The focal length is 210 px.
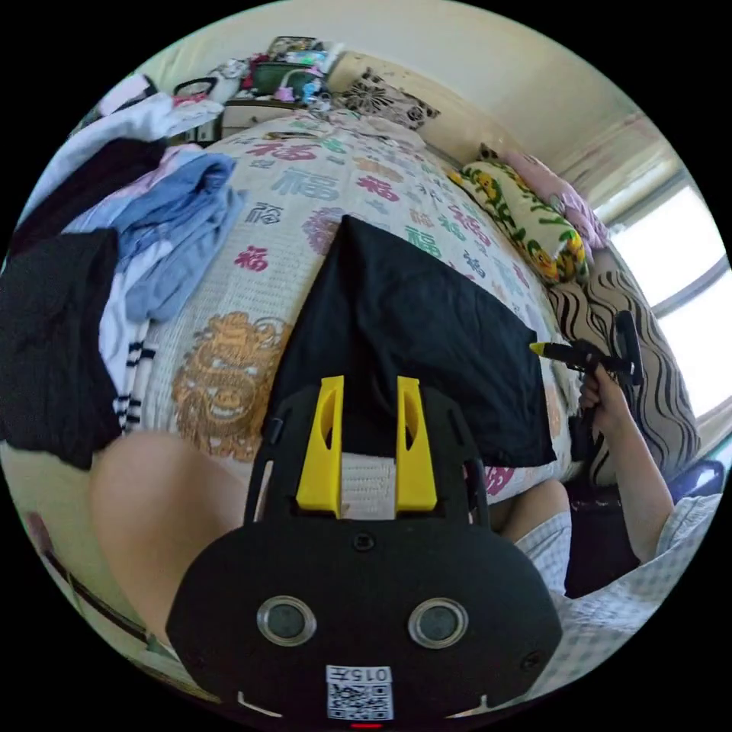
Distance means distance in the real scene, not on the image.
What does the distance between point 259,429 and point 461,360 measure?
35.3 cm

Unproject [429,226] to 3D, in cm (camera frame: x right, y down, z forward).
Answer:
(18.6, -44.7, 54.3)

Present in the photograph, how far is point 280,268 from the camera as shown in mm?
300

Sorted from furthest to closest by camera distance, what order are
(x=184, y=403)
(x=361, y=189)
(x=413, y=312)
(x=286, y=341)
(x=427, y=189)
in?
(x=427, y=189), (x=361, y=189), (x=413, y=312), (x=286, y=341), (x=184, y=403)

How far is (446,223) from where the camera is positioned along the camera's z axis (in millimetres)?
601

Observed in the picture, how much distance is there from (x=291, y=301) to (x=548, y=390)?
0.80 meters

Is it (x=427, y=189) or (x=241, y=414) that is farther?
(x=427, y=189)

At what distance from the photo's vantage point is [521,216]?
874mm

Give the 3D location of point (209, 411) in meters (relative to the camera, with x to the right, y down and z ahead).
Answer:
(-0.187, 0.044, 0.208)

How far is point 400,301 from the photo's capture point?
1.158ft

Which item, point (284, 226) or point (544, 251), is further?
point (544, 251)

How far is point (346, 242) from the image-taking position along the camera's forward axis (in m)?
0.35

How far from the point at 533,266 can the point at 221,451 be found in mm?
1656

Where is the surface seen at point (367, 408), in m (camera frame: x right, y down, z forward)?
(-0.001, 0.046, 0.281)

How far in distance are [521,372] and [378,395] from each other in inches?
16.43

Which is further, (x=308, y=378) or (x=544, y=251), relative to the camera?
(x=544, y=251)

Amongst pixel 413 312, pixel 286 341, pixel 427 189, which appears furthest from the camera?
pixel 427 189

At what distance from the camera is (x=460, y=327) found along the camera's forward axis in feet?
1.34

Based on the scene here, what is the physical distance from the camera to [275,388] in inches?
9.69

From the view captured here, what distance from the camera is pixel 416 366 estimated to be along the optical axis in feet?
1.08

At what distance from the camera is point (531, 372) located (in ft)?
1.62

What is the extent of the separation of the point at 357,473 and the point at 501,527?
590mm

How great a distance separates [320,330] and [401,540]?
0.28 meters
